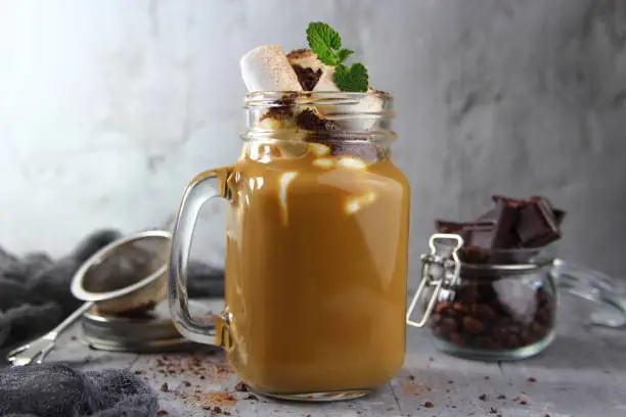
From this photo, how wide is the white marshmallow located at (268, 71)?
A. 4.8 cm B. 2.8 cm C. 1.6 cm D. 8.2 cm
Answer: B.
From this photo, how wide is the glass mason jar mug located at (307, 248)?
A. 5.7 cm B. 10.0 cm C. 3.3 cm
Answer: B.
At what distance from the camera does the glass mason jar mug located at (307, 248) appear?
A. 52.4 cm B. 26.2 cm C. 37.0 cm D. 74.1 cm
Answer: A.
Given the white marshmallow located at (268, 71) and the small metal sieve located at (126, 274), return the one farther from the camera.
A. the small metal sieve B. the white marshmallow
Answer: A.
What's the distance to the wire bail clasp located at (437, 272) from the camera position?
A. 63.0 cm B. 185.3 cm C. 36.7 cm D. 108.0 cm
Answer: A.
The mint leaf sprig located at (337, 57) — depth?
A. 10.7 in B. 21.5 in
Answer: B.
